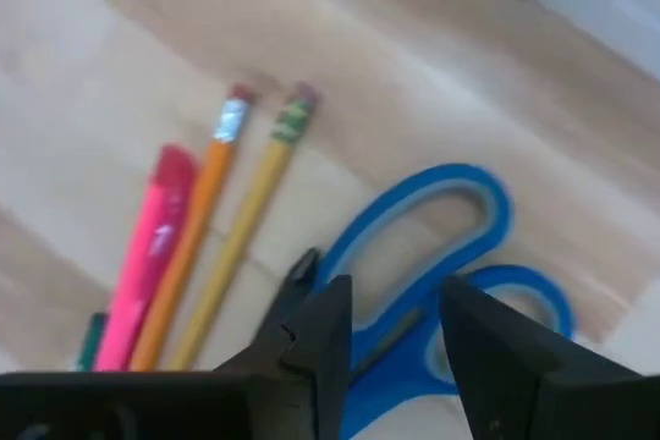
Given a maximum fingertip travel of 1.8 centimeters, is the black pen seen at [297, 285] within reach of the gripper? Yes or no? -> No
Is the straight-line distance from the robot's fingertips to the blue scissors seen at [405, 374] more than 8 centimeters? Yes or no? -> No
